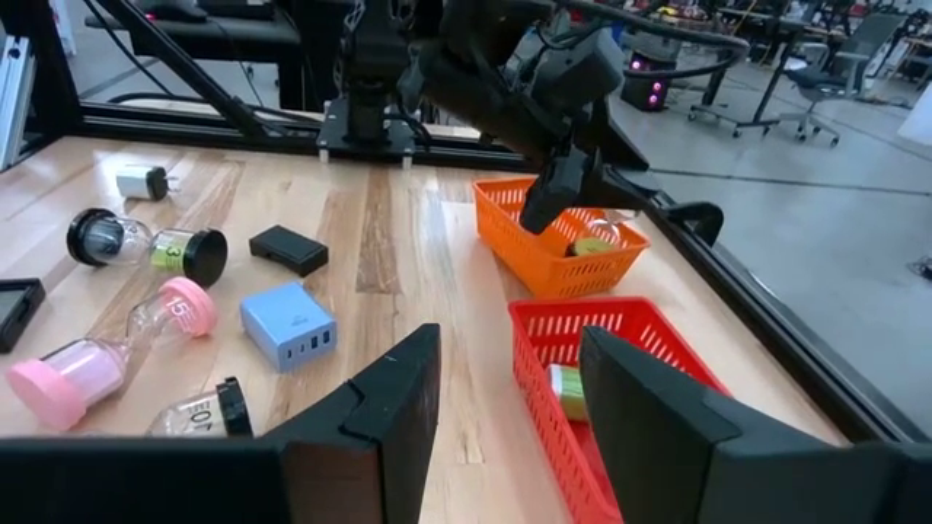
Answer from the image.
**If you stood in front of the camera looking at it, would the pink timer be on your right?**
yes

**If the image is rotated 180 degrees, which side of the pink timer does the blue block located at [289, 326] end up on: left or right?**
left

